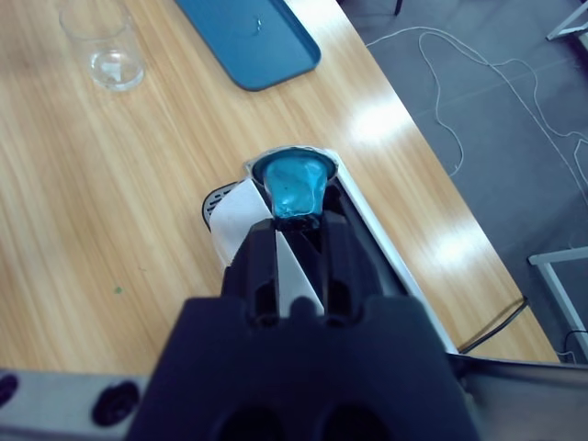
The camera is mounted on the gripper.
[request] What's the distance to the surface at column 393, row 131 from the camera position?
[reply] About 47.8 cm.
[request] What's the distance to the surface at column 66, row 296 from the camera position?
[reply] About 28.8 cm.
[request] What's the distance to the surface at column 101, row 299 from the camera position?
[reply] About 29.6 cm.
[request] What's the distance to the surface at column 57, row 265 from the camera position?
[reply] About 29.2 cm.
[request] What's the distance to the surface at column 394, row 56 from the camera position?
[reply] About 167.9 cm.
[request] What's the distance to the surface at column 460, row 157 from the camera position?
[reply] About 161.7 cm.
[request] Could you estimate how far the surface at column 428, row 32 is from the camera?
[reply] About 182.8 cm.
